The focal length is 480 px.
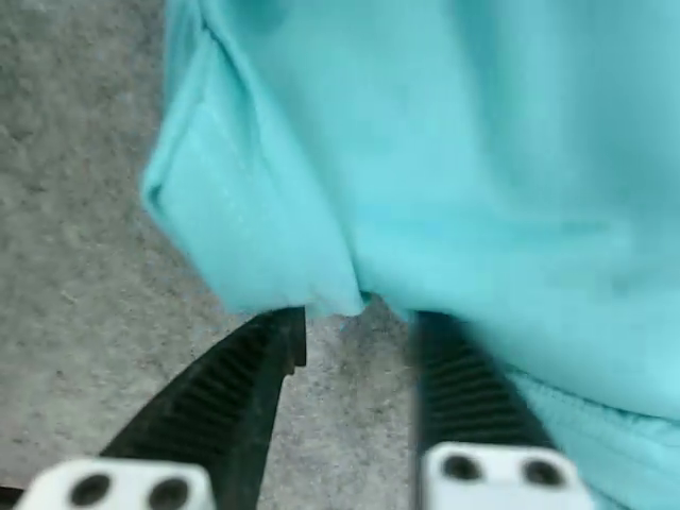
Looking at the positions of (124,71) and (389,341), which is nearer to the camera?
(124,71)

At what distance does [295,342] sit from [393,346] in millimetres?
50

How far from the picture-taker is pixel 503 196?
123mm

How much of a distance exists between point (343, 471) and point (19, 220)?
143 mm

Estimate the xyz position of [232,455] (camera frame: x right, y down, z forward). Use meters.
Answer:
(-0.017, 0.035, 0.083)

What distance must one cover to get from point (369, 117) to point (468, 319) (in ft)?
0.195

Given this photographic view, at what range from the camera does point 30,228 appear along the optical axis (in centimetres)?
14.5

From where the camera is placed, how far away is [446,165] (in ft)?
0.401

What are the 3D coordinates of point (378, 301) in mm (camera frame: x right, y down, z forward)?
(15, 17, 159)

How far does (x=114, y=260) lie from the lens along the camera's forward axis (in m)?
0.150

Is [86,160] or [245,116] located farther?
[86,160]

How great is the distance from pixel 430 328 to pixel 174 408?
6.3 centimetres

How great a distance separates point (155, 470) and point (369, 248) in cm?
7.3

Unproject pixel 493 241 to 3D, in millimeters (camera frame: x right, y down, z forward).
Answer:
(42, -2, 126)

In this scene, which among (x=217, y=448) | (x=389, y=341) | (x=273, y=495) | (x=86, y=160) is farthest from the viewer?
(x=273, y=495)

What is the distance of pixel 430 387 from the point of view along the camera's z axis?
0.321 feet

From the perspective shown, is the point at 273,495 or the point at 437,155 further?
the point at 273,495

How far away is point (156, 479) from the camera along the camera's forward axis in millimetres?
73

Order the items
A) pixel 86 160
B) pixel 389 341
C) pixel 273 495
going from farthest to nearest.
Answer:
pixel 273 495 → pixel 389 341 → pixel 86 160

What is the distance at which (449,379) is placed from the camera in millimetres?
100

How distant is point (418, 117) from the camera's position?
0.392 ft

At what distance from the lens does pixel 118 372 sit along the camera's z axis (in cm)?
16.7

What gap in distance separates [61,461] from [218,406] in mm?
129
